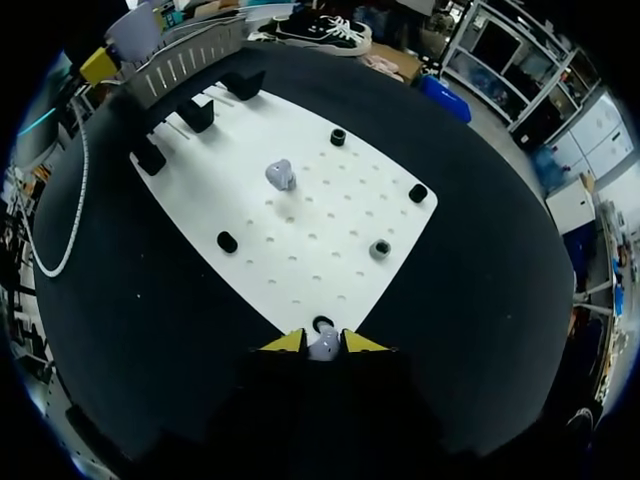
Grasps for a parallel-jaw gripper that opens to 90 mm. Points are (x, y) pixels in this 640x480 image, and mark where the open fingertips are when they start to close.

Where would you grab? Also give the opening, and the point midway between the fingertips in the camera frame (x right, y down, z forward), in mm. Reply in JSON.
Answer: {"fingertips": [[171, 122], [231, 122]], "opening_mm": 82, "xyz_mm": [-125, -128, 151]}

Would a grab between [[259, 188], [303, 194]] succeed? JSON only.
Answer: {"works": true}

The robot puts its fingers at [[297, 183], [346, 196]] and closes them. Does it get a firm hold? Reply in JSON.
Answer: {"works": false, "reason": "finger_hits_object"}

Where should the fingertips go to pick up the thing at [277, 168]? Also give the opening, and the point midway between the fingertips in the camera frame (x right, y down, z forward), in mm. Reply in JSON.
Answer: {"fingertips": [[254, 195], [309, 185]], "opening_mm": 38, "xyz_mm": [-29, -42, 138]}

